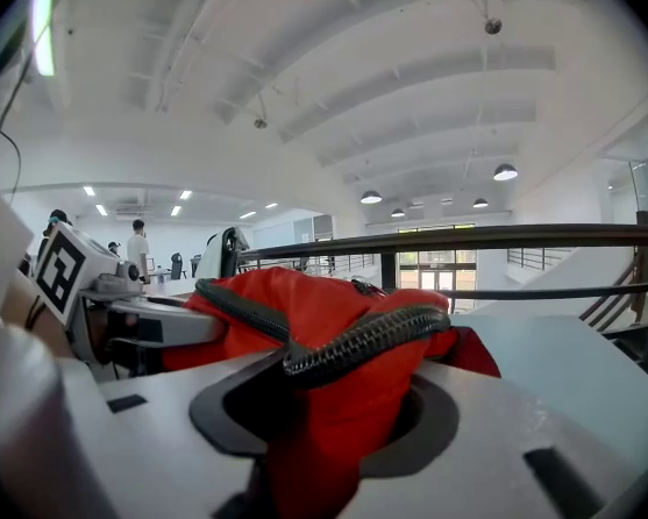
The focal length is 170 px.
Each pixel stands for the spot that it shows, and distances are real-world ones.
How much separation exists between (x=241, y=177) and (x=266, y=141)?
1.097 m

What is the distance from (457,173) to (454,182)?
16.10 inches

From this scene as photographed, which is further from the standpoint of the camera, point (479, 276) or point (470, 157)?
point (479, 276)

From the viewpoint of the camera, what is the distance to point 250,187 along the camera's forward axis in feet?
11.367

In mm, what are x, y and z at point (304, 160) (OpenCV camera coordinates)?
(-530, -2695, 4376)

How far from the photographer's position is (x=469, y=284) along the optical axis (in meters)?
6.190

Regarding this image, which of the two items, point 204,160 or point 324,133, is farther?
point 324,133

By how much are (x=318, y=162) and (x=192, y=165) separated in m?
3.330

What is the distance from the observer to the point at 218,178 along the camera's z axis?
290.8cm

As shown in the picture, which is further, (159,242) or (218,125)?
(159,242)

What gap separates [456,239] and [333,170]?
5.418 meters

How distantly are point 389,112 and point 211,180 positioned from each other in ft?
12.520

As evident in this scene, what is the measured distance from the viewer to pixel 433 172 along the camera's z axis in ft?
15.404

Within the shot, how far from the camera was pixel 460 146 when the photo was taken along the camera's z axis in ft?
11.107

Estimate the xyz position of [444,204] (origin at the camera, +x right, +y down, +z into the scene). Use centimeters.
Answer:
(440.2, -202.7, 552.7)

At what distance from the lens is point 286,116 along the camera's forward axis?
3034mm

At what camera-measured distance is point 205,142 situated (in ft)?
8.363

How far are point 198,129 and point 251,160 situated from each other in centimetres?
125.0

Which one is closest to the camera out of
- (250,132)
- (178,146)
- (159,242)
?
(178,146)

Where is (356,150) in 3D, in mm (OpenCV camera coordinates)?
(880, -2938, 4274)

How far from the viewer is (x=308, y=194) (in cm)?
473.6

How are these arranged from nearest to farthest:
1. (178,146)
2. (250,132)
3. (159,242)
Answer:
(178,146) < (250,132) < (159,242)

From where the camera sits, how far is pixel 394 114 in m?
2.960
